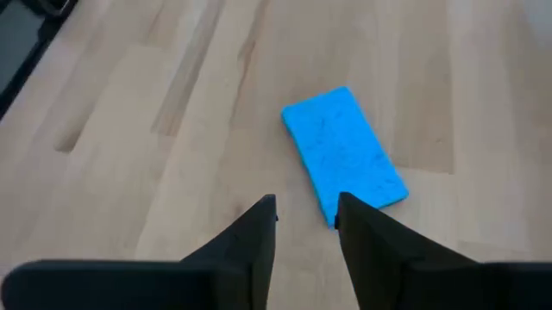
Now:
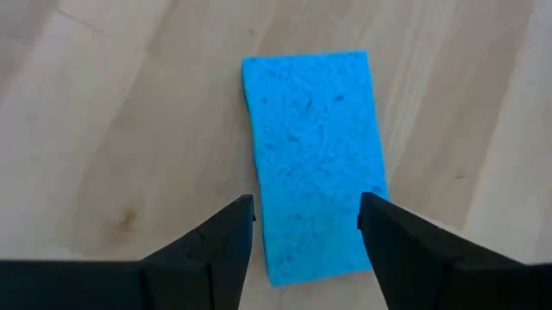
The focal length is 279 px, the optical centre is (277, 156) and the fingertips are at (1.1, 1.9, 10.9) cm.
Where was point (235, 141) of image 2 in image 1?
[288, 155]
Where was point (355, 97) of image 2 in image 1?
[349, 112]
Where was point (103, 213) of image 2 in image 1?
[220, 209]
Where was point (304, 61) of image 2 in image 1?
[313, 98]
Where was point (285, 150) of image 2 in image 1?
[319, 151]
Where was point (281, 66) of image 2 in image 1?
[303, 106]
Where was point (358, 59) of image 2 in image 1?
[342, 90]
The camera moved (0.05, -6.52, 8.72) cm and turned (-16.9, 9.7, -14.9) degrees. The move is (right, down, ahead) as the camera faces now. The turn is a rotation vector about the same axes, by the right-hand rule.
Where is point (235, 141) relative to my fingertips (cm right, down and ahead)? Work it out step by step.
Same point in image 1: (288, 155)
Lens distortion: small
With the camera's turn undone = (288, 155) rotated by (16.9, -9.7, 14.9) degrees = (251, 67)
Parallax in y = 67 - 141 = -74 px
Pixels from centre = 67 - 156 = -89 px
Depth = (focal length · move down - pixels from centre · move ahead) / parallax = (279 · (-6.52) - (-89) · 8.72) / (-74) = (-1819.08 - (-776.08)) / (-74) = -1043 / (-74) = 14.1 cm
Right of the camera = (x - centre x) · depth / focal length = (235 - 277) · 14.1 / 279 = -2.1 cm
Down from the camera = (y - centre y) · depth / focal length = (141 - 156) · 14.1 / 279 = -0.8 cm
From the fingertips = (right, down, depth) - fingertips = (-2.1, -0.8, 14.1) - (1.1, 1.9, 10.9) = (-3.2, -2.7, 3.2) cm
Between the fingers? no
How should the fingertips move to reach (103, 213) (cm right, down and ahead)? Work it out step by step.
Same point in image 1: (220, 209)
Lens distortion: small
With the camera's turn undone = (220, 209) rotated by (16.9, -9.7, 14.9) degrees = (168, 104)
Parallax in y = 104 - 213 = -109 px
Pixels from centre = 104 - 156 = -52 px
Depth = (focal length · move down - pixels from centre · move ahead) / parallax = (279 · (-6.52) - (-52) · 8.72) / (-109) = (-1819.08 - (-453.44)) / (-109) = -1365.64 / (-109) = 12.5 cm
Right of the camera = (x - centre x) · depth / focal length = (103 - 277) · 12.5 / 279 = -7.8 cm
Down from the camera = (y - centre y) · depth / focal length = (213 - 156) · 12.5 / 279 = 2.6 cm
From the fingertips = (right, down, depth) - fingertips = (-7.8, 2.6, 12.5) - (1.1, 1.9, 10.9) = (-8.9, 0.7, 1.6) cm
Between the fingers? no
